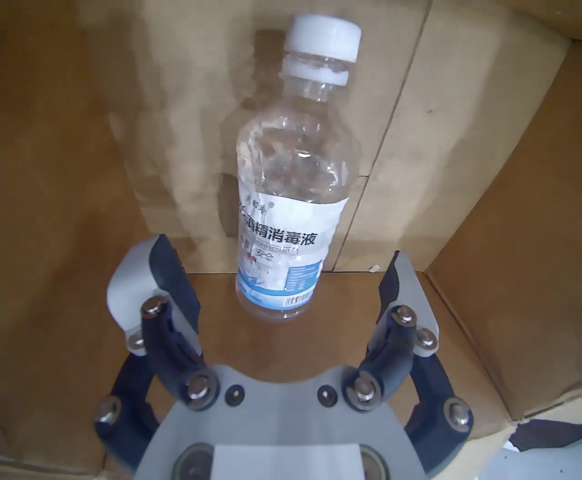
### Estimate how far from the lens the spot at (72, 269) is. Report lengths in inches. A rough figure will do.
4 inches

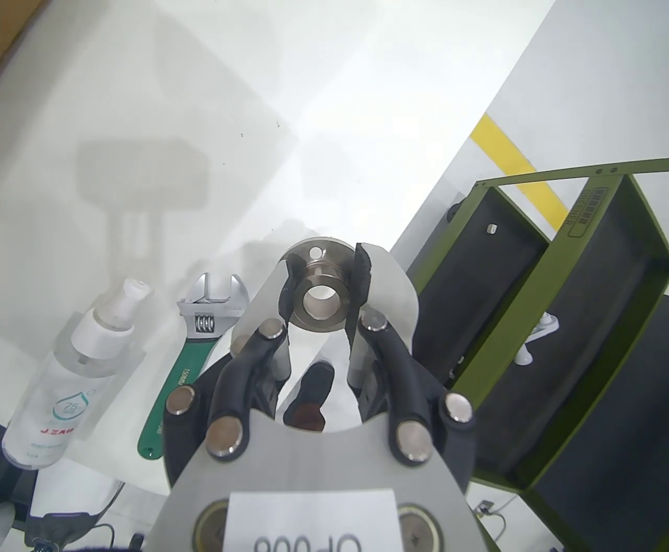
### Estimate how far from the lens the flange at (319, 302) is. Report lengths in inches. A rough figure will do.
5 inches

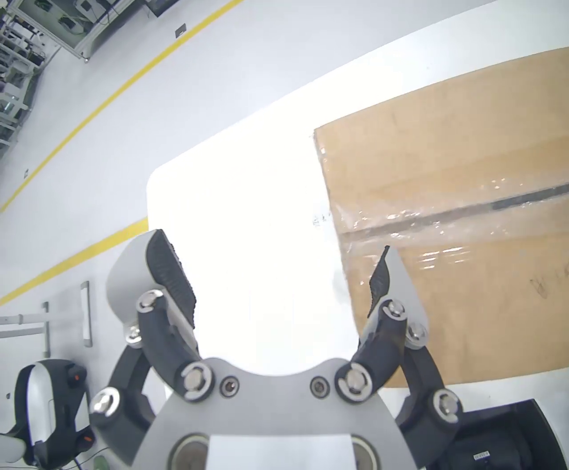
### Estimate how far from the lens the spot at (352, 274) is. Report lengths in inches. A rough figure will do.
7 inches

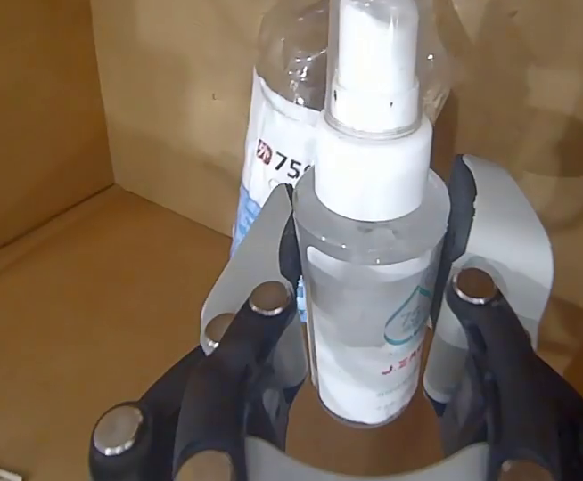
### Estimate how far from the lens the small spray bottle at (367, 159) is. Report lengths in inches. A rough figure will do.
3 inches

